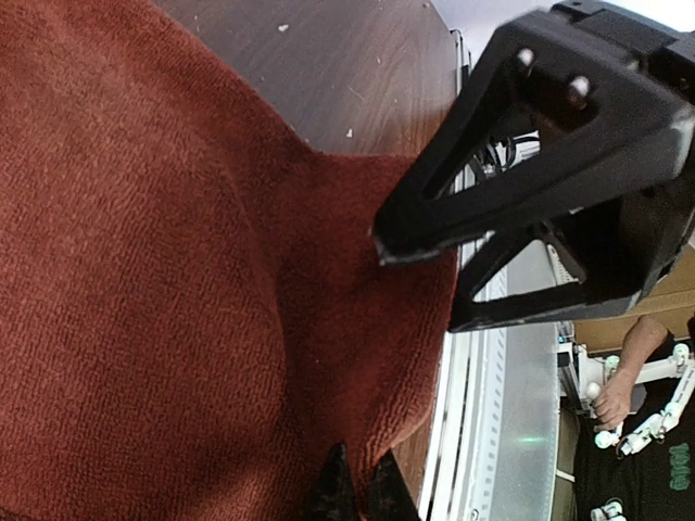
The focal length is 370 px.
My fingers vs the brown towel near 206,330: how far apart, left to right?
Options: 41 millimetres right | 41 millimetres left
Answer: 41 millimetres left
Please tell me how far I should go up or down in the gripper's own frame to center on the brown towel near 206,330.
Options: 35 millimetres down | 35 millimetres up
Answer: 35 millimetres up
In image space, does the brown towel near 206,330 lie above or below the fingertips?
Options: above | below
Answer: above
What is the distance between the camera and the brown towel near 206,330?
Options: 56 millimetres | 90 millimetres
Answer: 90 millimetres
